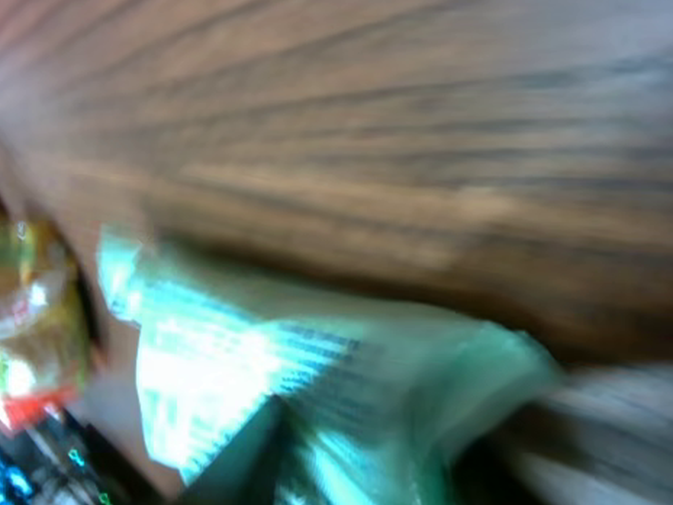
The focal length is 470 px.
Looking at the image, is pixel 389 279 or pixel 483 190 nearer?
pixel 483 190

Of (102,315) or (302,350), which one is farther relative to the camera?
(102,315)

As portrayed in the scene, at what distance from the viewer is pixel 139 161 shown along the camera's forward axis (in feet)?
0.439

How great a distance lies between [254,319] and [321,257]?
1.9cm

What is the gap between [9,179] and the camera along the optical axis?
0.247 metres

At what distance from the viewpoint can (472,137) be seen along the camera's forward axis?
0.205ft

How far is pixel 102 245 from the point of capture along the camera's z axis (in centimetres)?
19.5

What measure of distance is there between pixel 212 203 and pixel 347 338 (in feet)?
0.187

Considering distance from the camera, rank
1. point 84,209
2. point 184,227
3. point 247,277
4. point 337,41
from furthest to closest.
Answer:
point 84,209 > point 184,227 > point 247,277 > point 337,41

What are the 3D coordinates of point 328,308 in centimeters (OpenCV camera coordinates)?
(-0.1, 1.0, 8.7)

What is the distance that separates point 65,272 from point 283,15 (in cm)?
20.7

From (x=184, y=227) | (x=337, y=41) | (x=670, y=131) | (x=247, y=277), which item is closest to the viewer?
(x=670, y=131)

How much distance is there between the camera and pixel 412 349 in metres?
0.072

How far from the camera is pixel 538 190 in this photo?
0.196 ft

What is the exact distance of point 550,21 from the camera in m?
0.050

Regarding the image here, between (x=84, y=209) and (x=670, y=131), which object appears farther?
(x=84, y=209)

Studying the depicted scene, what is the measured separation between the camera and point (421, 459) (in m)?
0.072

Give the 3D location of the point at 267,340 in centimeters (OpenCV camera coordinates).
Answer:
(-1.3, 1.7, 9.3)

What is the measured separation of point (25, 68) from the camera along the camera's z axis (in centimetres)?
15.7

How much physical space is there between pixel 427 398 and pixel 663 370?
0.032 metres

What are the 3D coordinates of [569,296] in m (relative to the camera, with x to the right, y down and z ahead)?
(0.033, 0.006, 0.064)

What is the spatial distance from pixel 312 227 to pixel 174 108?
0.044 m

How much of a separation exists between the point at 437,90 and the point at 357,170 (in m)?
0.021
